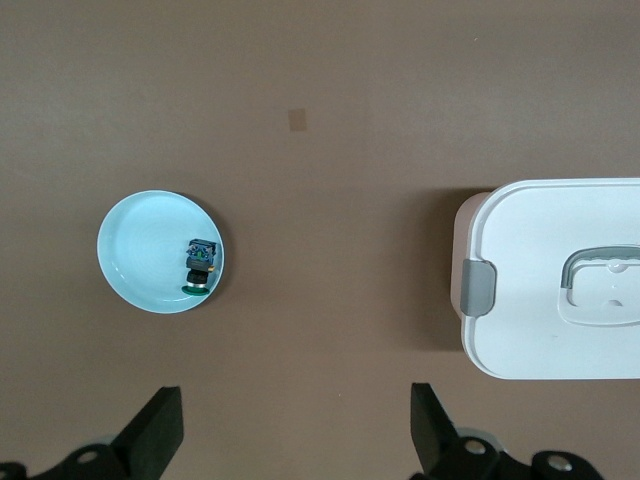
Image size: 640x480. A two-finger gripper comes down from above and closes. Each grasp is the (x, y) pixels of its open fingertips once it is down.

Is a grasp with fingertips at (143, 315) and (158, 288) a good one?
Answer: Yes

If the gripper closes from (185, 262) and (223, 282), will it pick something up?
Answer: Yes

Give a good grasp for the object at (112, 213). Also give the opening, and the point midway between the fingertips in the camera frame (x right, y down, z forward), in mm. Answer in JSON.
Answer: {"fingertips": [[180, 278], [200, 309]], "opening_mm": 56, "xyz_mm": [-201, 75, 588]}

